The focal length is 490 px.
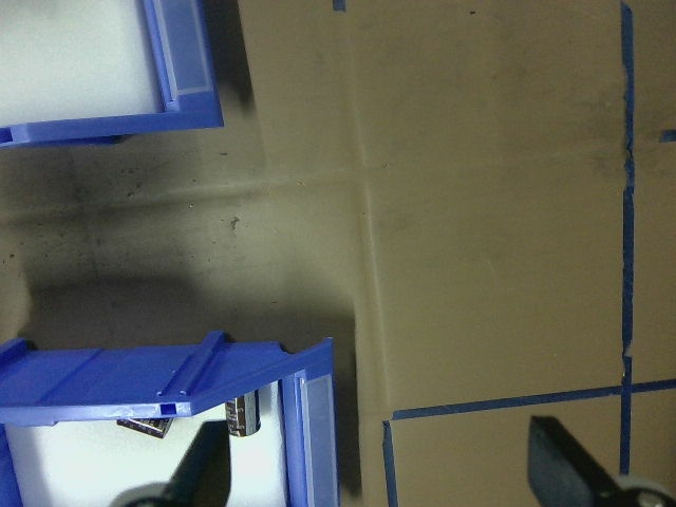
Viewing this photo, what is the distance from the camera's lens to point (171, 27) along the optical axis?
34.1 cm

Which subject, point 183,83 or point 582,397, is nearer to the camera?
point 183,83

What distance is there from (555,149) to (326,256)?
0.217m

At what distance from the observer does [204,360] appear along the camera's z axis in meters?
0.391

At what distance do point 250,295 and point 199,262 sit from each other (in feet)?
0.179

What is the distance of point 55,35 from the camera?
1.257 ft

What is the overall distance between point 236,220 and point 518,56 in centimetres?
27.5

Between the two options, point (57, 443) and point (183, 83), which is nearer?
point (183, 83)

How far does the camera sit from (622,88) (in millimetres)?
408

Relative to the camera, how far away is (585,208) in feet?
1.408

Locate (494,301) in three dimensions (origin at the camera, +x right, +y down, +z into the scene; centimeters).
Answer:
(14.0, 4.5, 44.7)

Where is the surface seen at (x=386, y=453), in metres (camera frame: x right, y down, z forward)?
(0.043, 0.197, 0.479)

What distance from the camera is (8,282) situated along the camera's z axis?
0.442 meters

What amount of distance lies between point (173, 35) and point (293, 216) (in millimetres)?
167

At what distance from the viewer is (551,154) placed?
41.9 cm

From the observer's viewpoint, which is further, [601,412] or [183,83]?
[601,412]

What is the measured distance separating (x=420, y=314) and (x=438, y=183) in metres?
0.120

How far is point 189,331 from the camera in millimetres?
451

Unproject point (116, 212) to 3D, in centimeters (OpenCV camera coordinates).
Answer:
(-19.8, -3.5, 42.9)

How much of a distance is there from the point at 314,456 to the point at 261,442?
8.2 cm

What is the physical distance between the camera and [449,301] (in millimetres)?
447
